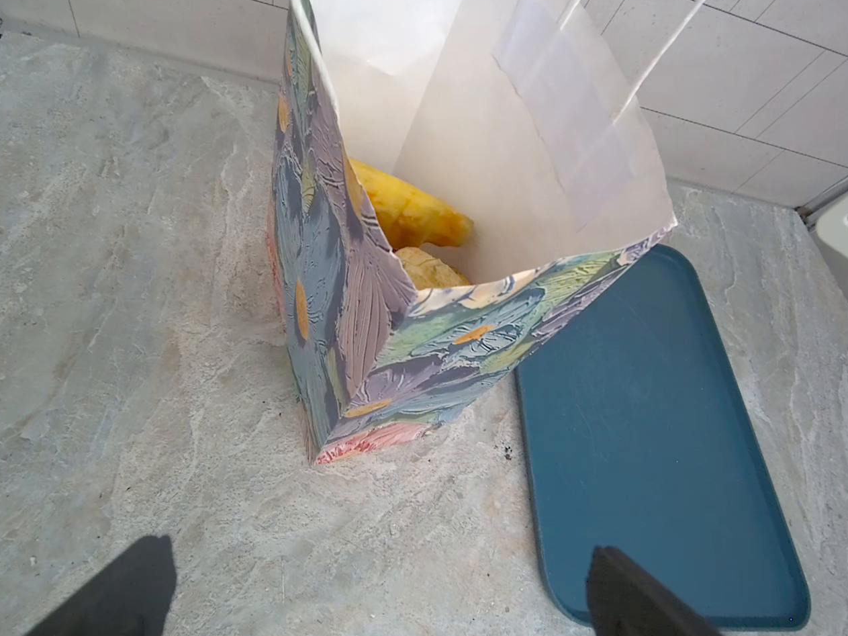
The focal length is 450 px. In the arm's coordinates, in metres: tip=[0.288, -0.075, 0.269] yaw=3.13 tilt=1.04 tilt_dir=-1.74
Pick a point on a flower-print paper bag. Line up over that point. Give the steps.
Flower-print paper bag: pixel (365, 326)
Spot straight below the gripper: (274, 589)
Error right in the image ≈ 0.007 m
Error up in the image ≈ 0.076 m
Image right, in the arm's axes = (cos(yaw), sin(yaw)) = (cos(3.13), sin(3.13)) = (-1.000, 0.012)
Image up, in the arm's axes = (-sin(yaw), cos(yaw)) = (-0.012, -1.000)
Move = error right × image right + error up × image up = 0.007 × (-1.000, 0.012) + 0.076 × (-0.012, -1.000) = (-0.008, -0.076) m
New position = tip + move = (0.288, -0.075) + (-0.008, -0.076) = (0.280, -0.151) m
Length of the move = √((-0.008)² + (-0.076)²) = 0.076 m
Lined up to begin with (within 0.02 m)? 0.076 ≥ 0.02, so no
